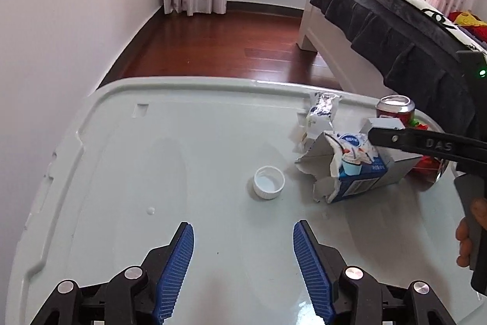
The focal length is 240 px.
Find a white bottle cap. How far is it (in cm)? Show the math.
Location: (267, 181)
Opposite edges: (253, 175), (282, 190)
Span in pixels = √((282 - 253)² + (190 - 175)²) = 33 px
Real span ≈ 3.4 cm
Distance = focal length · real span / span in pixels = 240 · 3.4 / 33 = 24.7 cm
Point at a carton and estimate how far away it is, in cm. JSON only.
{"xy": [355, 170], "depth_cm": 21.6}
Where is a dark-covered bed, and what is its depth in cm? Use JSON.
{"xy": [418, 33], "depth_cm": 41.0}
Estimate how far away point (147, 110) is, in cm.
30.4
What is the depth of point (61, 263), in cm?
16.8
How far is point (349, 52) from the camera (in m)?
0.80
